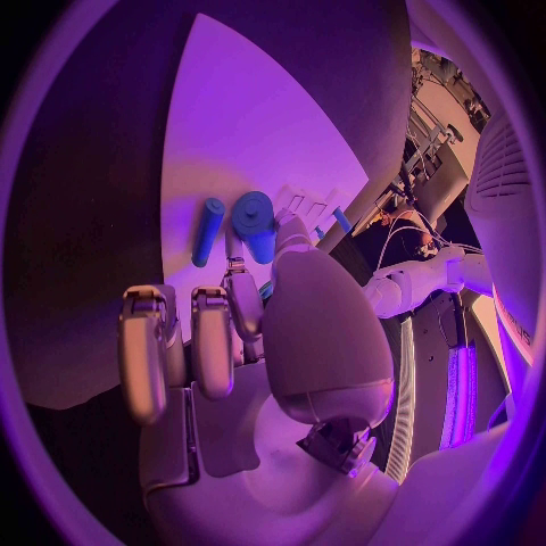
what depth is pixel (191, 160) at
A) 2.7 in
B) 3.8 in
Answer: A) 2.7 in
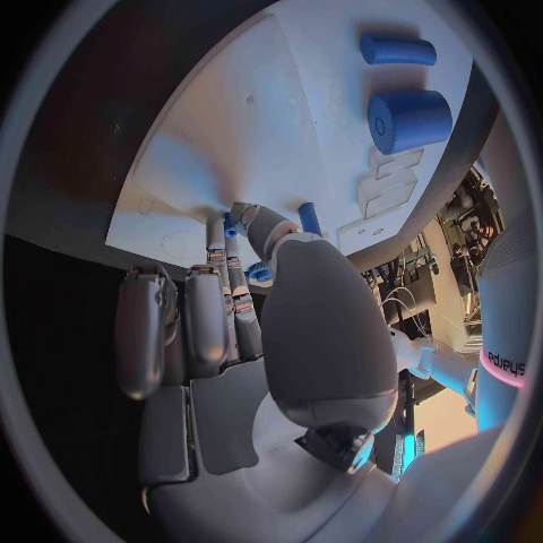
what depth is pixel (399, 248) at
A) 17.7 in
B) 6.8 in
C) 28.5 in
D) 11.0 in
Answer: A) 17.7 in
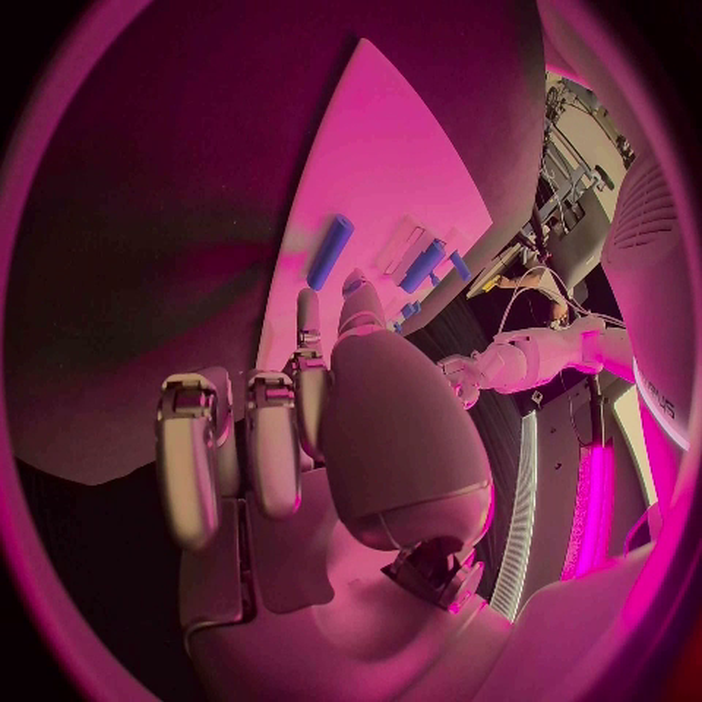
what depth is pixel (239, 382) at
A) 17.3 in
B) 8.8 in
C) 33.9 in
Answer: B) 8.8 in
